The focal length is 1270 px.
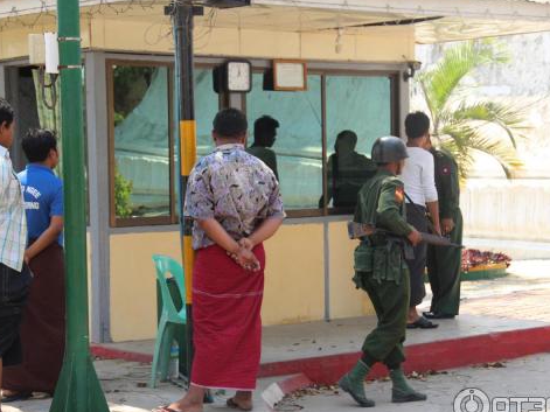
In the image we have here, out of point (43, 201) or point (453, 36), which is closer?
point (43, 201)

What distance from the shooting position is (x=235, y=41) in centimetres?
1069

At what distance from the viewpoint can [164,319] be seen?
846 centimetres

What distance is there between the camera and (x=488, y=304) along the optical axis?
12.6 meters

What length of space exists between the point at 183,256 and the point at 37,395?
4.51 feet

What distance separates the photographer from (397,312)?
322 inches

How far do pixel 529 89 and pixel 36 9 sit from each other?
20.1m

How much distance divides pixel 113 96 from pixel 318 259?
8.13 feet

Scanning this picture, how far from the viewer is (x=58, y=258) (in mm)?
7867

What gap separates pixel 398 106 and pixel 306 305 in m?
2.15

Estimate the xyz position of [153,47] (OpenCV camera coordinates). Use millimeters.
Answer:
(-973, -1272, 10140)

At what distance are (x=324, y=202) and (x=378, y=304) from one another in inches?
126

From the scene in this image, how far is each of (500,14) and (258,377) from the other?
3552 mm

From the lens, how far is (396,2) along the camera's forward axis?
9.40m

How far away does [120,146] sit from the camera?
10.2 m

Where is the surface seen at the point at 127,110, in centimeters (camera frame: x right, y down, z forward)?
(-118, -77, 1019)

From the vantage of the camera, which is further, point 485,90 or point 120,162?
point 485,90

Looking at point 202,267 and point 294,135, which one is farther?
point 294,135

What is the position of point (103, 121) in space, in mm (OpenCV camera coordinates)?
(-1349, -661, 9947)

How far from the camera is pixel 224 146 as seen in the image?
7445mm

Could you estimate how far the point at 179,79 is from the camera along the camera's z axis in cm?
755

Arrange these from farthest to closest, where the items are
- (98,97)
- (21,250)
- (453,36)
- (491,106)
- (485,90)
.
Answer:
(485,90), (491,106), (453,36), (98,97), (21,250)

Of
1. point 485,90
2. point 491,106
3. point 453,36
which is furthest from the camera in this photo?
point 485,90
